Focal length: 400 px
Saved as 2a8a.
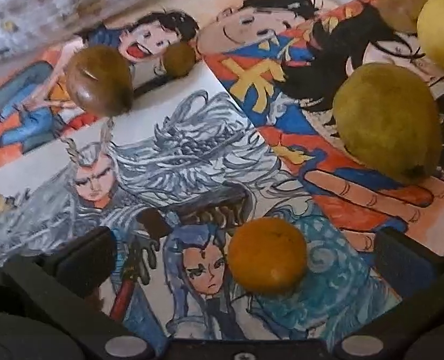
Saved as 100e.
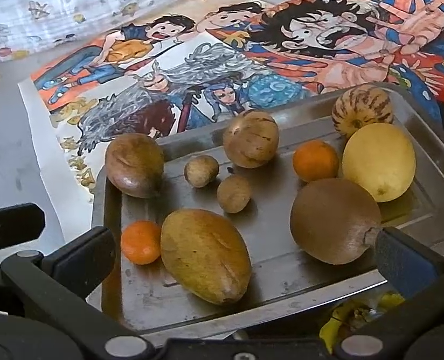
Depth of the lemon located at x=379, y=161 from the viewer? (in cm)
26.3

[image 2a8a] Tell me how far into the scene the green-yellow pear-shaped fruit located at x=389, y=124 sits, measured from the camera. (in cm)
17.6

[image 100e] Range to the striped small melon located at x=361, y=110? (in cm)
30.7

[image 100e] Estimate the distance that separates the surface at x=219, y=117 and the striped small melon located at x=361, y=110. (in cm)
15.5

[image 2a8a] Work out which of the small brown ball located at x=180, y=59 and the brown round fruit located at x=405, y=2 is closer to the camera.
brown round fruit

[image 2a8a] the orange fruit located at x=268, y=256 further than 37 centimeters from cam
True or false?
False.

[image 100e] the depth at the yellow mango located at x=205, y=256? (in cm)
24.8

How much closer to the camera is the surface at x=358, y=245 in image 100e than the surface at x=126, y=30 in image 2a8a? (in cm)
13.7

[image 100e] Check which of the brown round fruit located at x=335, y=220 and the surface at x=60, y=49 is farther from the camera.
surface at x=60, y=49

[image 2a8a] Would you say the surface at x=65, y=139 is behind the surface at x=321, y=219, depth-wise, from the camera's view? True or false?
True.

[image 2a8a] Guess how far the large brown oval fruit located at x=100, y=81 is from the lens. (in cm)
27.2

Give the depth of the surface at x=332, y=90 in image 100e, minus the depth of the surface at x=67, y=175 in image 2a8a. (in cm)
13.5

